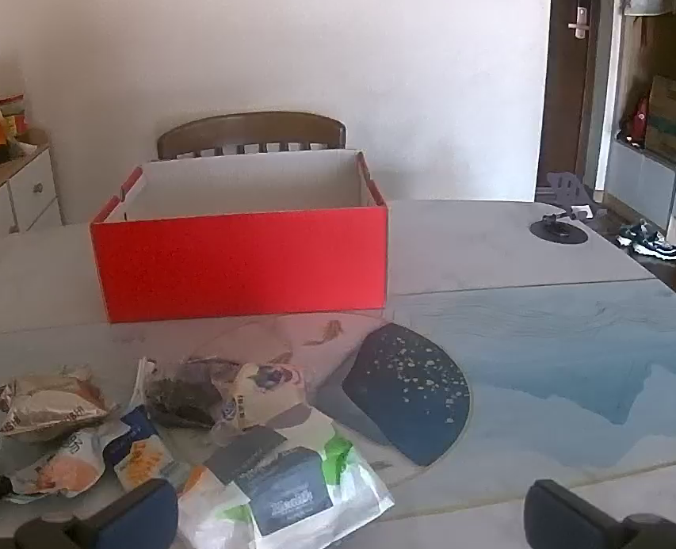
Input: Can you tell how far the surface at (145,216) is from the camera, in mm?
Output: Roughly 727 mm.
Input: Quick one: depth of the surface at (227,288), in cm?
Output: About 56.4 cm.
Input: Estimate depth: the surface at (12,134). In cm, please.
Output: It's roughly 124.9 cm from the lens.
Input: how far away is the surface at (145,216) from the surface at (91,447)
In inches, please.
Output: Somewhere around 15.8 in.
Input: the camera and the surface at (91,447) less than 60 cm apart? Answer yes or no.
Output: yes
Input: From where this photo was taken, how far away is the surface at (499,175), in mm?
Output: Roughly 1565 mm.
